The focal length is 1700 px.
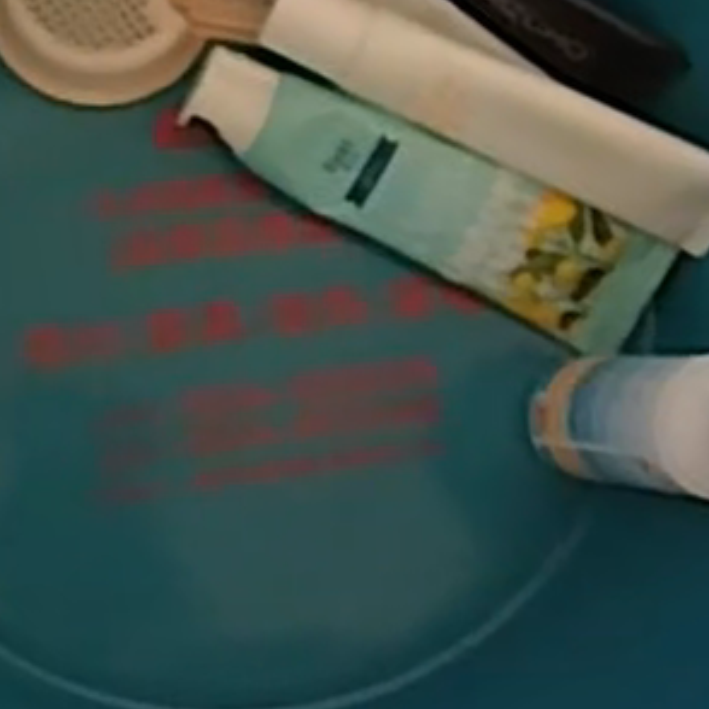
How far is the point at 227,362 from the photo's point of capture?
0.55 metres

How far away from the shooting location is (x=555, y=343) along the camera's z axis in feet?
1.86

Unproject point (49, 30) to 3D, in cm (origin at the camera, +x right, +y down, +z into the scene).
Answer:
(-9.7, -10.3, 53.3)

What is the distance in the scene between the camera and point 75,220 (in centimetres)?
54.8

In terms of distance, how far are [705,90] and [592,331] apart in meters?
0.09

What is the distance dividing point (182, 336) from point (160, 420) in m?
0.03

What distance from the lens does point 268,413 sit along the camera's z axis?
554 mm

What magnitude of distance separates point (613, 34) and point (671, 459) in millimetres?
145

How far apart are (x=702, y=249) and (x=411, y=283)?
95 millimetres

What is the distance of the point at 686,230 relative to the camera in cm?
55.8

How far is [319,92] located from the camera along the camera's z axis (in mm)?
532

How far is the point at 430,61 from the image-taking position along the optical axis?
20.31 inches

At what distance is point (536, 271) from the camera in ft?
1.82

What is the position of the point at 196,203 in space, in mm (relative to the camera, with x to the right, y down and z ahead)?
(-51, -49, 552)

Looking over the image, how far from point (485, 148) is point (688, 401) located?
0.346ft

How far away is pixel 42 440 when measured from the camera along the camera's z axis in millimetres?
537

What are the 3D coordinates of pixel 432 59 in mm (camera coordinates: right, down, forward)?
(24, -90, 516)
